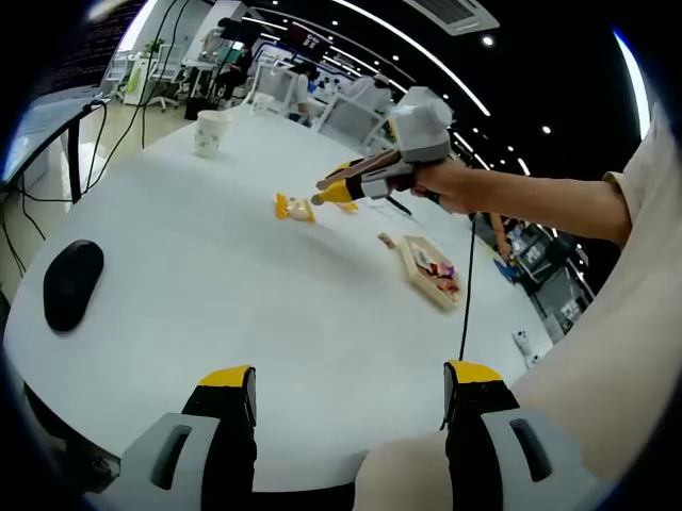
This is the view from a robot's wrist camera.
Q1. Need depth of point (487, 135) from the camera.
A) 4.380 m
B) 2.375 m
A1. A)

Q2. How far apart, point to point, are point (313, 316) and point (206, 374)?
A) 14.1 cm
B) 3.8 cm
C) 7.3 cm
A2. A)

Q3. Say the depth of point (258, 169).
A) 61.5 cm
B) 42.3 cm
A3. B)

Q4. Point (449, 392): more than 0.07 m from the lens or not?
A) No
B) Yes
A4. B)

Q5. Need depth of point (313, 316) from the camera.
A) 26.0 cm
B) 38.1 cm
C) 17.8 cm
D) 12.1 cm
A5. A)

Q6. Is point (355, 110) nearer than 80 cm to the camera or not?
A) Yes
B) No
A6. B)

